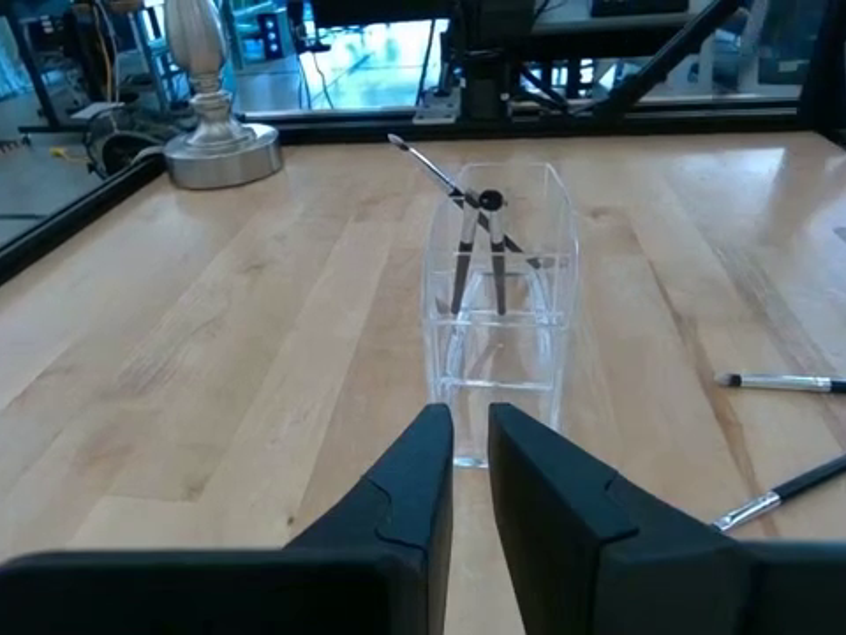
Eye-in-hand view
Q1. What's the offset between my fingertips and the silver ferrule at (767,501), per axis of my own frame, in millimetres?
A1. 133 mm to the right / 88 mm down / 91 mm forward

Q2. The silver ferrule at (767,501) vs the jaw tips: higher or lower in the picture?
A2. lower

